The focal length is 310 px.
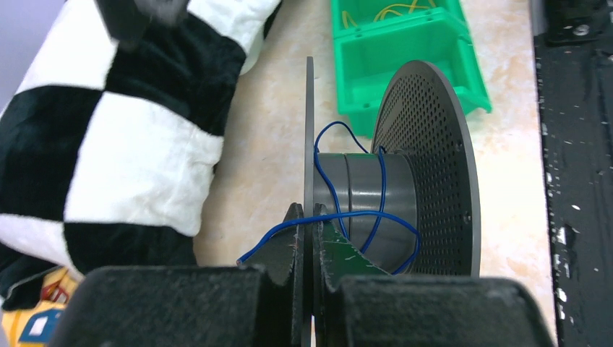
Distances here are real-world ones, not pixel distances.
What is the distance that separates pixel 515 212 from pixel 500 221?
20 millimetres

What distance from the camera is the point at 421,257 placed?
163 millimetres

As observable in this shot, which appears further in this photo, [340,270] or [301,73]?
[301,73]

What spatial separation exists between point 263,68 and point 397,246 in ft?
1.499

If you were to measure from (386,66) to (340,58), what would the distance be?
86 mm

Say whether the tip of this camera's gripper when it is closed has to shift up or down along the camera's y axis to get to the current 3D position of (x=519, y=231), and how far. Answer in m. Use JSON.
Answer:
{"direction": "down", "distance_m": 0.045}

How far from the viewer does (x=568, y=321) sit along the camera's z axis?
299 mm

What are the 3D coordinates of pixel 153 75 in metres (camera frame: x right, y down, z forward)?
(-0.189, -0.117, 0.370)

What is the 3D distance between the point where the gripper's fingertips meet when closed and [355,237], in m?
0.036

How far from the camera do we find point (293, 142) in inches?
18.61

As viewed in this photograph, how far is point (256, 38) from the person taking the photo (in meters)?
0.508

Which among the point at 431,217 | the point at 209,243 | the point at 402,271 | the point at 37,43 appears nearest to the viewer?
the point at 431,217

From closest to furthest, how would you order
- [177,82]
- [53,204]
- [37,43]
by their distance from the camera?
[53,204], [177,82], [37,43]

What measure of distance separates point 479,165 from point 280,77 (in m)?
0.336

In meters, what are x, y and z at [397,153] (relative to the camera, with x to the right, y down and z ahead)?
(0.055, -0.013, 0.201)

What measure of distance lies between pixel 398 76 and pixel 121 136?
0.984ft

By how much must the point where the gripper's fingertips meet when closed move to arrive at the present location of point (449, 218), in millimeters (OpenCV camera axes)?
(60, 1, -13)

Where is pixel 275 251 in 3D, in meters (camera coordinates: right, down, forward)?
(-0.010, 0.023, 0.091)

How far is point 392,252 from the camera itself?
6.91 inches

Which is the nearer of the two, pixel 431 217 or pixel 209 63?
pixel 431 217

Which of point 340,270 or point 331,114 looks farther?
point 331,114

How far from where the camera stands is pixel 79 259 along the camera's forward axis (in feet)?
1.052

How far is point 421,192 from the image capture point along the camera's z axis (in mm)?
165

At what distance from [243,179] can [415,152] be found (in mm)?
339

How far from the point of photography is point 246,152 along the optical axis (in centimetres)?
49.0

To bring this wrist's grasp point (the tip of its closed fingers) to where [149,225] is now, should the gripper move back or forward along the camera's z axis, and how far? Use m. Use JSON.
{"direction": "forward", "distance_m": 0.192}

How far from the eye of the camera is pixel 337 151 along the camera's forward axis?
1.464 feet
